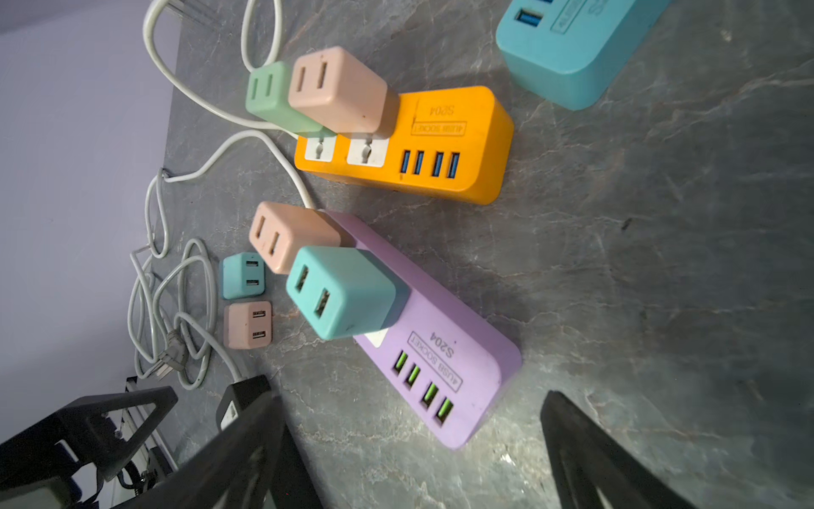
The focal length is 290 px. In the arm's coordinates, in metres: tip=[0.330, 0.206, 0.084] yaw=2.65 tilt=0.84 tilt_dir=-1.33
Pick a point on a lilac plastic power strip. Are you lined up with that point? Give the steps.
Lilac plastic power strip: pixel (467, 359)
Spot straight below the gripper: (466, 373)
Gap right in the picture ≈ 0.000 m
Gap up in the picture ≈ 0.006 m
Picture right, in the arm's axes = (cos(yaw), sin(yaw)) = (cos(2.65), sin(2.65)) = (-0.882, 0.472)
Picture up, in the arm's axes = (-sin(yaw), cos(yaw)) = (-0.472, -0.882)
Move = gap right × picture right + gap up × picture up = 0.000 × (-0.882, 0.472) + 0.006 × (-0.472, -0.882) = (-0.003, -0.005) m
Target = tip + move = (0.330, 0.206) + (-0.003, -0.005) = (0.327, 0.201) m
Length of the move = √((-0.003)² + (-0.005)²) = 0.006 m
Lined up (within 0.02 m)? 0.006 < 0.02, so yes
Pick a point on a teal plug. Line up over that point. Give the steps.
Teal plug: pixel (349, 294)
Spot straight below the gripper: (466, 373)
Gap right in the picture ≈ -0.031 m
Gap up in the picture ≈ 0.034 m
Picture right, in the arm's axes = (cos(yaw), sin(yaw)) = (cos(2.65), sin(2.65)) = (-0.882, 0.472)
Picture up, in the arm's axes = (-sin(yaw), cos(yaw)) = (-0.472, -0.882)
Move = gap right × picture right + gap up × picture up = -0.031 × (-0.882, 0.472) + 0.034 × (-0.472, -0.882) = (0.011, -0.045) m
Target = tip + move = (0.330, 0.206) + (0.011, -0.045) = (0.341, 0.161) m
Length of the move = √(0.011² + (-0.045)²) = 0.046 m
Lined up before moving (within 0.02 m)? 0.046 ≥ 0.02, so no
